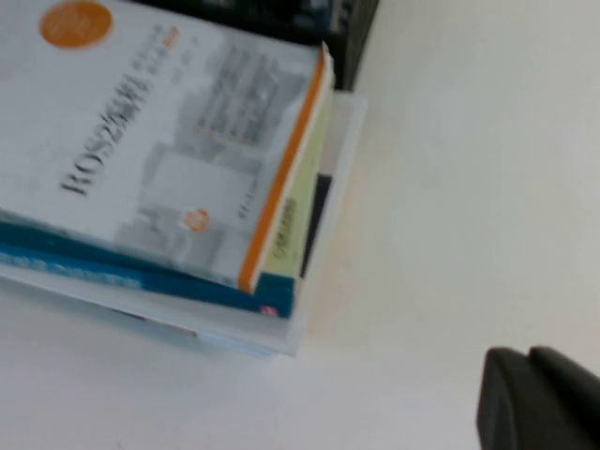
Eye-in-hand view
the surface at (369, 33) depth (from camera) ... 54 centimetres
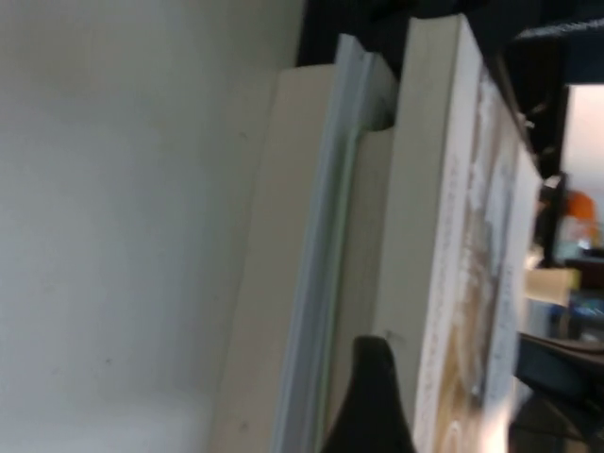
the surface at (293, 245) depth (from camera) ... 24 centimetres
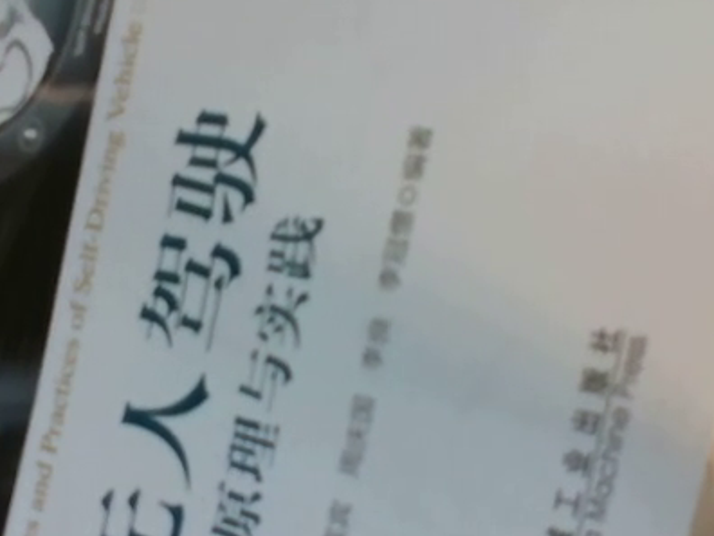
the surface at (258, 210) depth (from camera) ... 15 centimetres
